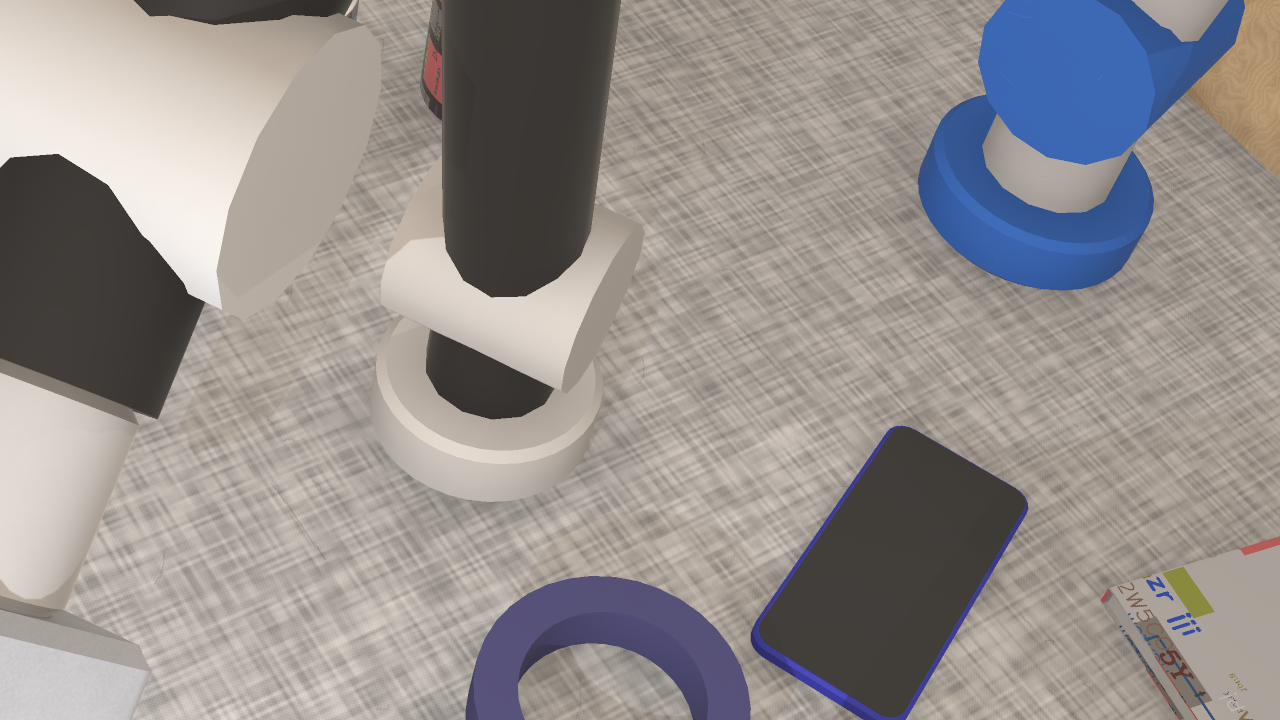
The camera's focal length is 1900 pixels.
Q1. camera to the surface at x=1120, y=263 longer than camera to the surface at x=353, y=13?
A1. yes

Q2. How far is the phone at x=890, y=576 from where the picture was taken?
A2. 82.8 cm

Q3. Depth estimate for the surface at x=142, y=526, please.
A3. 77.8 cm

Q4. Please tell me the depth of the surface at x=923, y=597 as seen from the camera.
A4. 82.5 cm

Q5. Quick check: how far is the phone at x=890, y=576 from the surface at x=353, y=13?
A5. 34.8 cm

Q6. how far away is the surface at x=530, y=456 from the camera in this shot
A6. 80.1 cm

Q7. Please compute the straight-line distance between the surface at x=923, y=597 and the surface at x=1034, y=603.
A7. 5.7 cm

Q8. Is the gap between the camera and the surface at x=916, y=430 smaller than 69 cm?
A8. no

